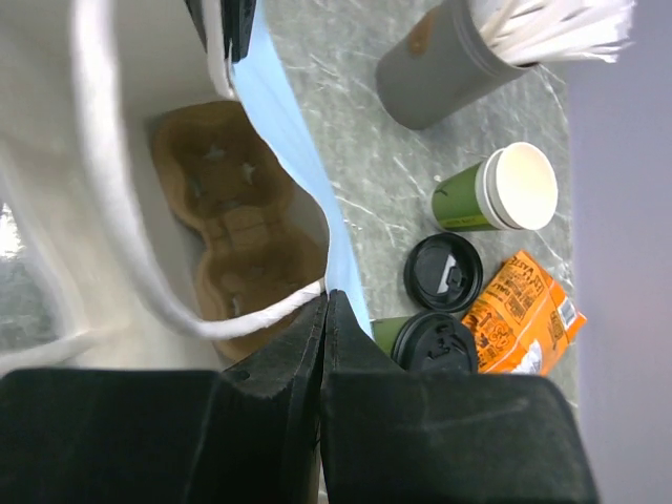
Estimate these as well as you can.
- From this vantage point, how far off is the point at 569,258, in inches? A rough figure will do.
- Somewhere near 25 inches.
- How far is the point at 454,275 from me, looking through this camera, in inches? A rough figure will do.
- Maybe 19 inches.
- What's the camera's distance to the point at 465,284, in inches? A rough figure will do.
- Close to 19 inches.
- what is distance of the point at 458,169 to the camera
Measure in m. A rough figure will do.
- 0.54 metres or so.
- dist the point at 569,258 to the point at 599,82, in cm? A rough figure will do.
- Best guess: 28 centimetres.
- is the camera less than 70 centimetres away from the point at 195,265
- yes
